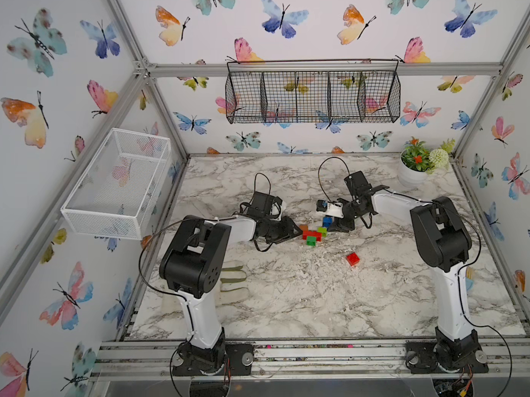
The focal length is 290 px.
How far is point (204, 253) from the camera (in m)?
0.517
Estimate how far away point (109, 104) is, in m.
0.827
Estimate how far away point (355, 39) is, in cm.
90.5
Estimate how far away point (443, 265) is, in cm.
58.5
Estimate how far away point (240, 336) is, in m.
0.794
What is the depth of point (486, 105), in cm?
104.6
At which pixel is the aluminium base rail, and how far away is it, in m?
(115, 361), 0.761 m
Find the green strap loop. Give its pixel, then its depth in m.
(230, 279), 0.890 m
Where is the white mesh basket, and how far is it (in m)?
(122, 184), 0.880 m
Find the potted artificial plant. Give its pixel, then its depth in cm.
(418, 162), 100.8 cm
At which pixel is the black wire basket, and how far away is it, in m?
(269, 91), 1.002 m
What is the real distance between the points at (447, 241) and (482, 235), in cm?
54.1
